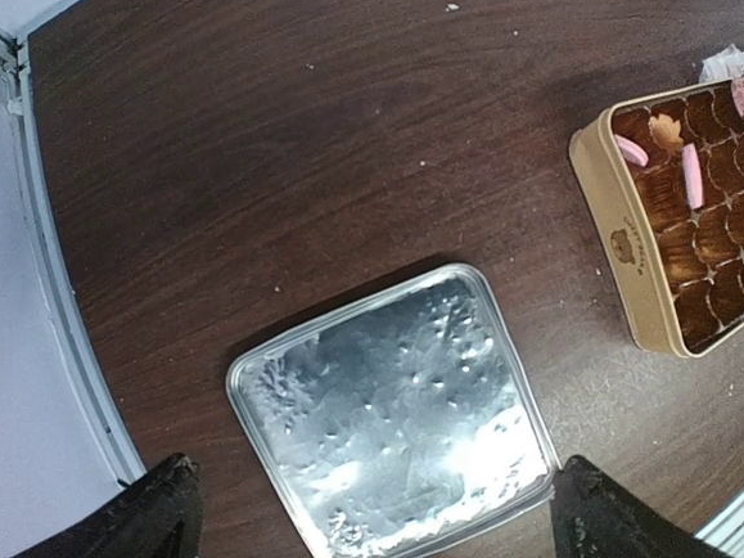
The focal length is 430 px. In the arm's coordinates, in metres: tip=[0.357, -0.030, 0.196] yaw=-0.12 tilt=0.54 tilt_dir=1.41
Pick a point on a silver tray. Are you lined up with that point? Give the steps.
Silver tray: pixel (388, 413)
Going straight down, the gripper lands at: (369, 376)
Error right in the picture ~ 0.013 m
Error up in the picture ~ -0.026 m
Picture right, in the arm's axes = (cos(yaw), sin(yaw)) = (cos(-0.12), sin(-0.12)) = (0.993, -0.120)
Picture up, in the arm's axes = (-sin(yaw), cos(yaw)) = (0.120, 0.993)
Move = error right * picture right + error up * picture up = 0.013 * (0.993, -0.120) + (-0.026) * (0.120, 0.993) = (0.010, -0.027) m
Target = tip + move = (0.357, -0.030) + (0.010, -0.027) = (0.367, -0.057) m
Length of the move = sqrt(0.010**2 + (-0.027)**2) = 0.029 m
Lined up (within 0.02 m)? 0.029 >= 0.02, so no
